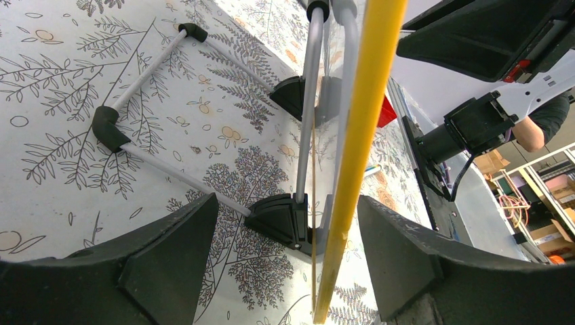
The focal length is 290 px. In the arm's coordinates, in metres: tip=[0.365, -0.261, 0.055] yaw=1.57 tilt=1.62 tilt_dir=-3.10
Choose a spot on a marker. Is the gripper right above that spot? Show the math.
Marker: pixel (374, 167)
Spot straight below the gripper: (234, 238)
Gap right in the image ≈ 0.188 m
Gap up in the image ≈ 0.171 m
Image right, in the arm's axes = (cos(yaw), sin(yaw)) = (cos(1.57), sin(1.57)) = (0.001, 1.000)
Image up, in the arm's axes = (-sin(yaw), cos(yaw)) = (-1.000, 0.001)
Move = gap right × image right + gap up × image up = 0.188 × (0.001, 1.000) + 0.171 × (-1.000, 0.001) = (-0.171, 0.188) m
Goal = tip + move = (0.365, -0.261) + (-0.171, 0.188) = (0.194, -0.073) m
Length of the move = √((-0.171)² + 0.188²) = 0.254 m
Lined up (within 0.02 m)? 0.254 ≥ 0.02, so no
